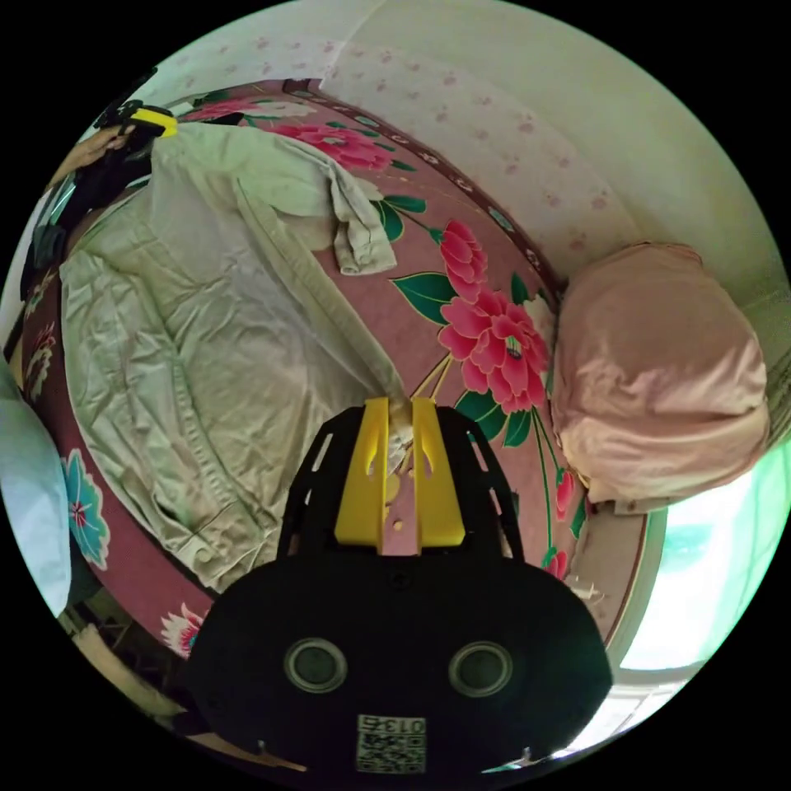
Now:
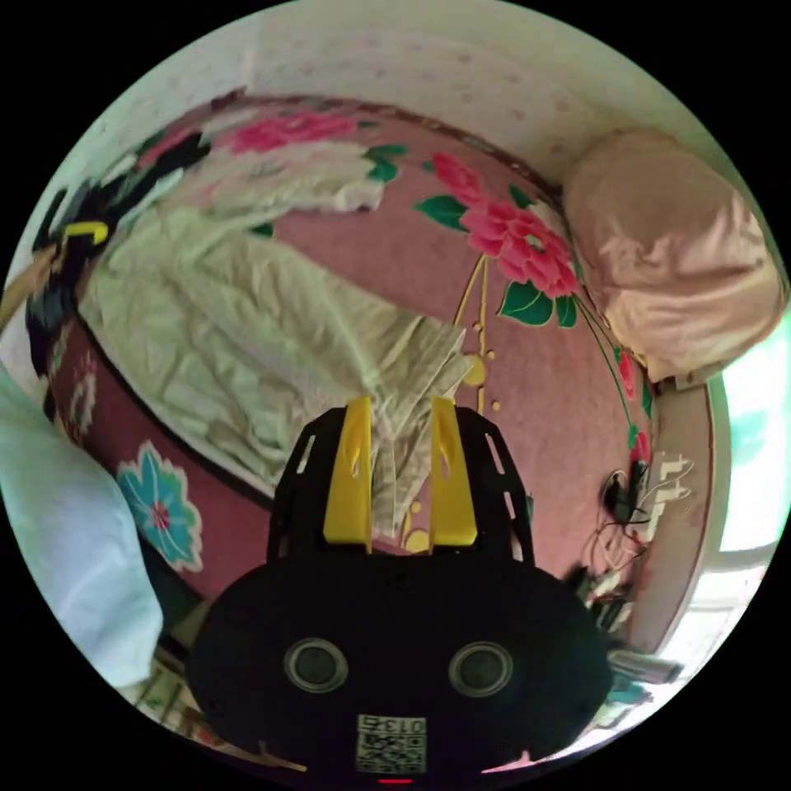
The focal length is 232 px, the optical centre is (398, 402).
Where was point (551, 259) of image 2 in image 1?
[524, 366]
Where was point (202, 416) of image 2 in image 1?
[119, 459]
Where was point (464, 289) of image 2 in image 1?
[410, 393]
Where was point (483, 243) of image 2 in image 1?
[455, 340]
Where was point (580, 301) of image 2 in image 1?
[538, 417]
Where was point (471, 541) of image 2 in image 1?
on the gripper
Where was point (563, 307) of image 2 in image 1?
[516, 424]
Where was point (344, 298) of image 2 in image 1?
[275, 379]
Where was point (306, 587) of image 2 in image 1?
on the gripper
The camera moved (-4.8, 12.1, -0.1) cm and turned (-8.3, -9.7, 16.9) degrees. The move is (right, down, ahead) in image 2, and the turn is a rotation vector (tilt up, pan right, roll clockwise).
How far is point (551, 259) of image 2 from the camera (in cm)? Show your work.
In image 1: (524, 366)
Lens distortion: too large to triangulate
Depth ≈ 52.3 cm
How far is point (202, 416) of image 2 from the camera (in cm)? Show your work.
In image 1: (119, 459)
Lens distortion: too large to triangulate
Depth ≈ 21.9 cm
